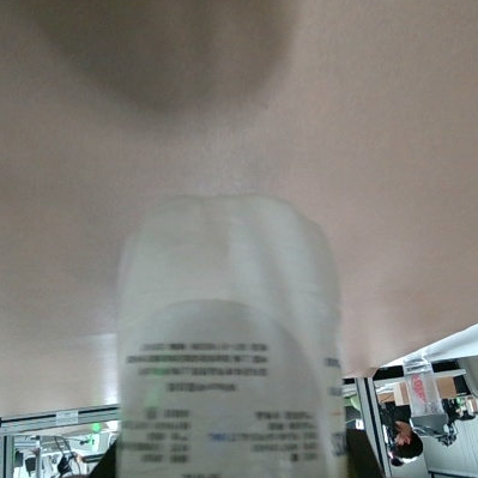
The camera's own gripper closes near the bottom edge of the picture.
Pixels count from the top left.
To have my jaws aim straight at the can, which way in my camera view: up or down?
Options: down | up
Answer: up
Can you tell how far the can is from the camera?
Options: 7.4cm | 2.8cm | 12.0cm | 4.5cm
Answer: 12.0cm
